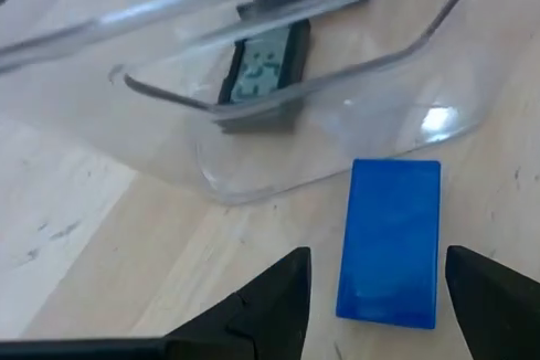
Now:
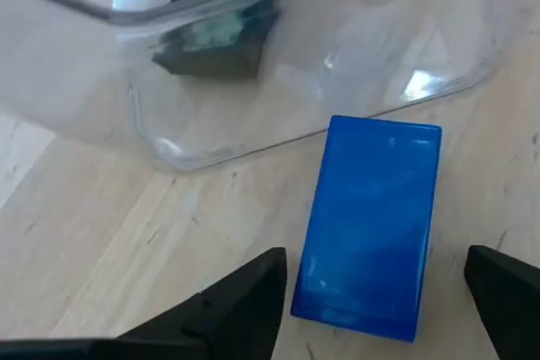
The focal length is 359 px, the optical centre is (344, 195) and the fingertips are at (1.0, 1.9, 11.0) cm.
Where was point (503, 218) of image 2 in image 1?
[491, 238]
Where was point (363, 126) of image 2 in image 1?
[380, 166]
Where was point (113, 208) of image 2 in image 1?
[179, 233]
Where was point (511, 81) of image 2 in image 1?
[497, 128]
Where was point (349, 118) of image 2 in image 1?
[368, 161]
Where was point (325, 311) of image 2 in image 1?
[360, 310]
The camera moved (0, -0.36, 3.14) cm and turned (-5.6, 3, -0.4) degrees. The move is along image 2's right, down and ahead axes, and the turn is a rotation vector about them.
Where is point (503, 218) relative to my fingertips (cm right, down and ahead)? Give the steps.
Match in image 1: (491, 238)
Lens distortion: small
Without the rotation = (491, 238) rotated by (5.6, -3, 0.4) degrees = (468, 203)
Parallax in x = 468 - 503 = -35 px
Pixels from centre = 468 - 344 = 124 px
Depth = (focal length * move right - pixels from centre * move ahead) / parallax = (359 * 0 - 124 * 3.14) / (-35) = (0 - 389.36) / (-35) = -389.36 / (-35) = 11.1 cm
Right of the camera = (x - centre x) * depth / focal length = (503 - 344) * 11.1 / 359 = 4.9 cm
Down from the camera = (y - centre y) * depth / focal length = (218 - 195) * 11.1 / 359 = 0.7 cm
From the fingertips = (right, down, depth) - fingertips = (4.9, 0.7, 11.1) - (1.0, 1.9, 11.0) = (3.9, -1.2, 0.1) cm
Would the fingertips close on that exact spot? maybe
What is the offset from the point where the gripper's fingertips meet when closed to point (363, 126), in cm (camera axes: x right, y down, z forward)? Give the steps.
Match in image 1: (380, 166)
Lens distortion: small
Without the rotation = (380, 166) rotated by (5.6, -3, 0.4) degrees = (362, 131)
Parallax in y = 131 - 126 = 5 px, too small to triangulate
Estimated depth ~ 11.2 cm
Right of the camera = (x - centre x) * depth / focal length = (363 - 344) * 11.2 / 359 = 0.6 cm
Down from the camera = (y - centre y) * depth / focal length = (126 - 195) * 11.2 / 359 = -2.2 cm
From the fingertips = (right, down, depth) - fingertips = (0.6, -2.2, 11.2) - (1.0, 1.9, 11.0) = (-0.4, -4.1, 0.2) cm
Would the fingertips close on that exact spot? no
